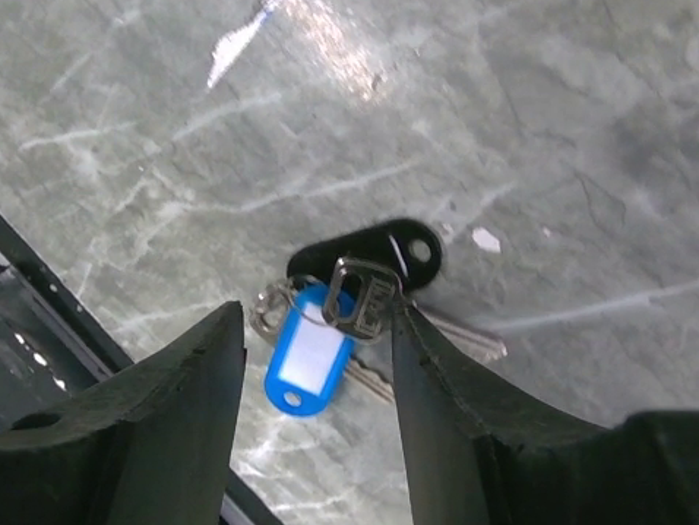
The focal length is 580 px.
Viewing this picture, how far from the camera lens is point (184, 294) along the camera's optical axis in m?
0.20

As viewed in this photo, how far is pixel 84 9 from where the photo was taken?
168 mm

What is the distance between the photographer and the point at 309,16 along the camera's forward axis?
0.484 ft

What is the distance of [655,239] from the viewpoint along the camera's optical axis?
0.14 m

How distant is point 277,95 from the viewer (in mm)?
158

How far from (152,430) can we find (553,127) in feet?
0.37

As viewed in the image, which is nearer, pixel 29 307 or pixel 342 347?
pixel 342 347

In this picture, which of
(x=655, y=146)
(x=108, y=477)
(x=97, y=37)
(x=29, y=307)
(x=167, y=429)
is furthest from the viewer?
(x=29, y=307)

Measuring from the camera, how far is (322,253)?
170 mm

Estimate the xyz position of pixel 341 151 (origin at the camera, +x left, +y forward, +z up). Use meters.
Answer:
(0.002, 0.158, 0.031)

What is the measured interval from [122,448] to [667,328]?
135 mm

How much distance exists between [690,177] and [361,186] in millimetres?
80

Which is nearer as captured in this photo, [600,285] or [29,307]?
[600,285]

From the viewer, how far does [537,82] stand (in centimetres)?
13.6

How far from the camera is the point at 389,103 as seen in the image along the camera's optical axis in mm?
149

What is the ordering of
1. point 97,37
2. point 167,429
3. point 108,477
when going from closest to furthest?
1. point 108,477
2. point 167,429
3. point 97,37

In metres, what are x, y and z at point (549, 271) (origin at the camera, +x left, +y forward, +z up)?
(-0.052, 0.152, -0.002)

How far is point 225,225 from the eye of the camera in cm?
18.0

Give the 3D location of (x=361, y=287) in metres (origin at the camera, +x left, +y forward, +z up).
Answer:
(-0.003, 0.167, -0.007)

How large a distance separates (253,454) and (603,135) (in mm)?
159

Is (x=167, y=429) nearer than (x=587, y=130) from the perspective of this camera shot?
Yes

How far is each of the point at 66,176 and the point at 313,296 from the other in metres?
0.10

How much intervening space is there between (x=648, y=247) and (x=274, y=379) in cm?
11.2
